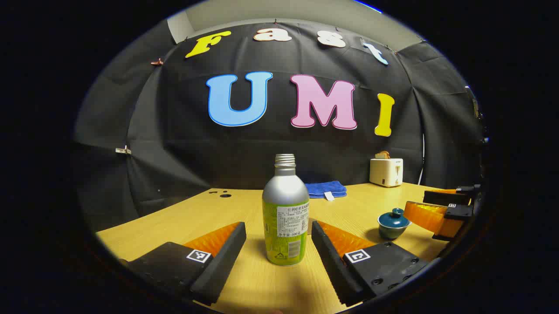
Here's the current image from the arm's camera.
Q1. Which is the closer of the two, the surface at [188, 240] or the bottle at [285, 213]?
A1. The bottle at [285, 213]

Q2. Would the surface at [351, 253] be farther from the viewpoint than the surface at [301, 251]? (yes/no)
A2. No

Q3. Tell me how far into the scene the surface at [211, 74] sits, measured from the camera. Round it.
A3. About 54 cm

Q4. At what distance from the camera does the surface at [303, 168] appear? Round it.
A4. About 70 cm

